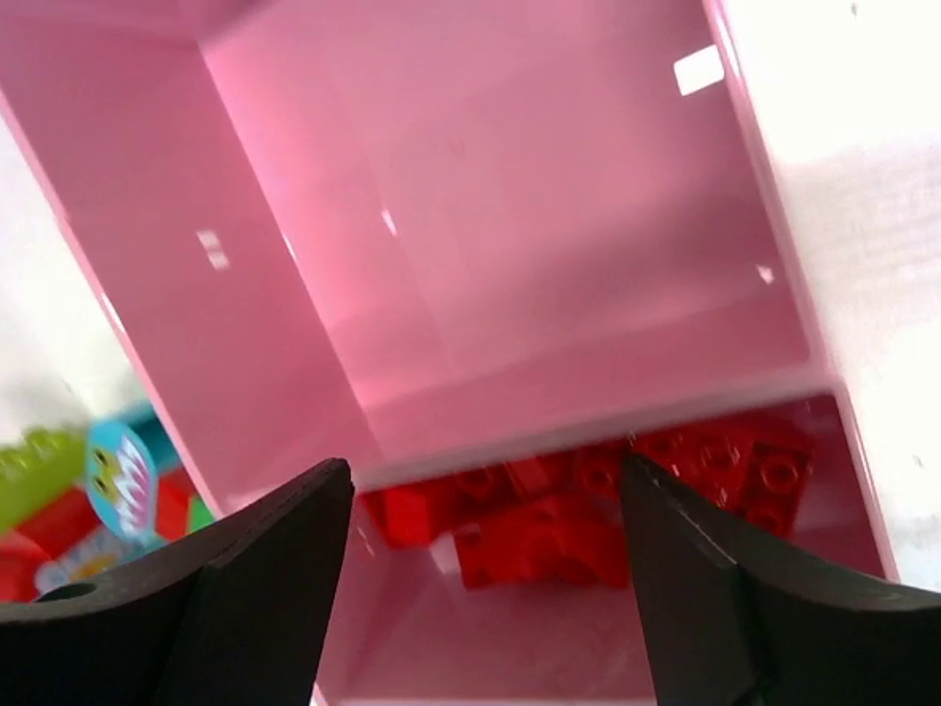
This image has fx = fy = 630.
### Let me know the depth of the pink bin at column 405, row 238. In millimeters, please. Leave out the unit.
209

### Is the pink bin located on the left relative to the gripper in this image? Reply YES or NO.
YES

